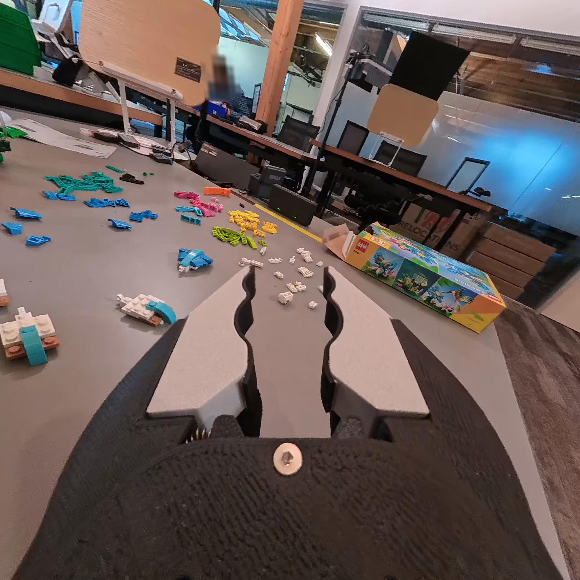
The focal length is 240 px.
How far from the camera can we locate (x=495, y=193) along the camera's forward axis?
10.122 ft

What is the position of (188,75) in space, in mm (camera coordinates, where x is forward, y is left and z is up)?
(662, 275, 584)

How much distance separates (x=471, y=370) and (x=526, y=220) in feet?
12.808

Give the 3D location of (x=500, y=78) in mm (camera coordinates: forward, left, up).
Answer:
(2829, -2448, 2462)

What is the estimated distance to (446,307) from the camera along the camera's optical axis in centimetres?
42.3

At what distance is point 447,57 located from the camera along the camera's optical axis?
116.8cm

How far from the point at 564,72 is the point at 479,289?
4.044m

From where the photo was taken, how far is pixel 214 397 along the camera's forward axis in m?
0.066

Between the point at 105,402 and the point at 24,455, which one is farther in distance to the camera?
the point at 24,455

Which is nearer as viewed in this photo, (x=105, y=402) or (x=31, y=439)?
(x=105, y=402)

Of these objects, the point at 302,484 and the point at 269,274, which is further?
the point at 269,274

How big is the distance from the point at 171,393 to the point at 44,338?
0.549ft

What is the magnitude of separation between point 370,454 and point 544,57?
4413 millimetres

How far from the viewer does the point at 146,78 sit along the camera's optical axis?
2.122 ft

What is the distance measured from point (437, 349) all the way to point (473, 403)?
310 mm

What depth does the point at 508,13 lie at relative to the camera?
2.461m

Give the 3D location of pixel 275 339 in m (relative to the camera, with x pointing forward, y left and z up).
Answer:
(0.249, 0.015, -0.051)

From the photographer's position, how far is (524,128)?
2813 mm

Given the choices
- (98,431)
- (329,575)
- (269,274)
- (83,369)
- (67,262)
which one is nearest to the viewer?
(329,575)

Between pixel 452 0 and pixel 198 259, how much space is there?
169.77 inches

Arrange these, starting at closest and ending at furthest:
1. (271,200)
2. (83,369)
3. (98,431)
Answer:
1. (98,431)
2. (83,369)
3. (271,200)

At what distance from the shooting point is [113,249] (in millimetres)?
286

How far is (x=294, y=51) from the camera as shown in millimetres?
3896
